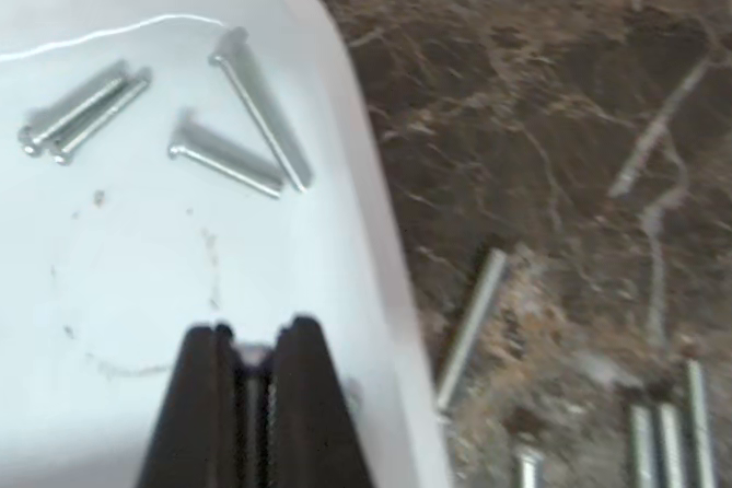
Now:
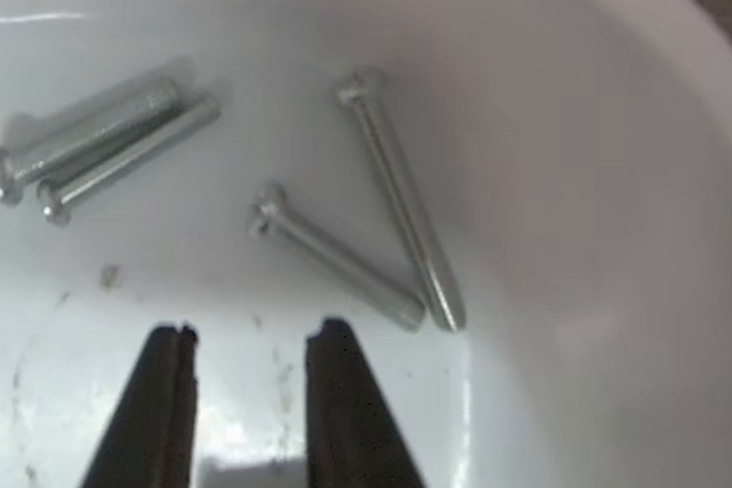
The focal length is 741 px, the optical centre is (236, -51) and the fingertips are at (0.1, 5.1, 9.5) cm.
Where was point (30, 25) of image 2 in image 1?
[36, 55]
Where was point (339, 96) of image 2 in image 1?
[214, 60]
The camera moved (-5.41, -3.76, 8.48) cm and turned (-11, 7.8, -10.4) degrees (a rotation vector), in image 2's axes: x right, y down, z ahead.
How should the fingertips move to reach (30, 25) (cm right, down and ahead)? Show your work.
Match in image 1: (36, 55)
Lens distortion: small
Without the rotation = (36, 55) rotated by (11, -7.8, 10.4) degrees = (-79, -135)
Parallax in y = -135 − 25 = -160 px
Pixels from centre = -135 − (-51) = -84 px
Depth = (focal length × move down − pixels from centre × move ahead) ÷ parallax = (741 × (-3.76) − (-84) × 8.48) ÷ (-160) = (-2786.16 − (-712.32)) ÷ (-160) = -2073.84 ÷ (-160) = 13.0 cm
Right of the camera = (x − centre x) × depth ÷ focal length = (30 − 236) × 13.0 ÷ 741 = -3.6 cm
Down from the camera = (y − centre y) × depth ÷ focal length = (25 − (-51)) × 13.0 ÷ 741 = 1.3 cm
From the fingertips = (right, down, depth) − fingertips = (-3.6, 1.3, 13.0) − (0.1, 5.1, 9.5) = (-3.7, -3.8, 3.5) cm
Between the fingers? no
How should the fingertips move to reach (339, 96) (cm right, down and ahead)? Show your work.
Match in image 1: (214, 60)
Lens distortion: small
Without the rotation = (214, 60) rotated by (11, -7.8, 10.4) degrees = (106, -97)
Parallax in x = 106 − 339 = -233 px
Pixels from centre = 106 − 236 = -130 px
Depth = (focal length × move right − pixels from centre × move ahead) ÷ parallax = (741 × (-5.41) − (-130) × 8.48) ÷ (-233) = (-4008.81 − (-1102.4)) ÷ (-233) = -2906.41 ÷ (-233) = 12.5 cm
Right of the camera ≈ 1.7 cm
Down from the camera ≈ 2.3 cm
From the fingertips = (right, down, depth) − fingertips = (1.7, 2.3, 12.5) − (0.1, 5.1, 9.5) = (1.6, -2.8, 3.0) cm
Between the fingers? no
